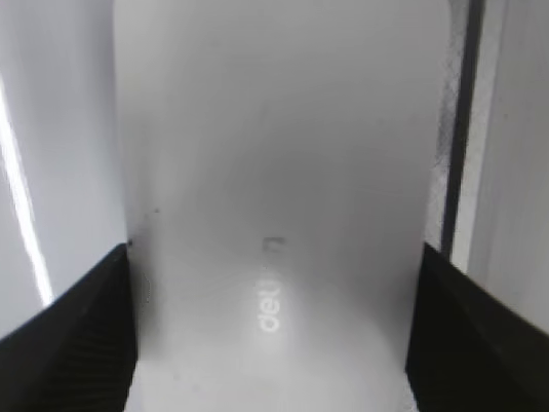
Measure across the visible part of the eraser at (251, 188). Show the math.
Real size ≈ 5.7 cm
Endpoints: (126, 188), (428, 188)
Size in pixels = 428 − 126 = 302 px
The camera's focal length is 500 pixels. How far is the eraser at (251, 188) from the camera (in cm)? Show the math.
Distance from the camera = focal length × real size / size in pixels = 500 × 5.7 / 302 = 9.4 cm
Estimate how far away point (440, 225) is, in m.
0.139
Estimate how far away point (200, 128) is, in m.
0.089
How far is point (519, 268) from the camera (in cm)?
14.0
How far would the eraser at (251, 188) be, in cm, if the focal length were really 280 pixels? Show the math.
Distance from the camera = focal length × real size / size in pixels = 280 × 5.7 / 302 = 5.3 cm
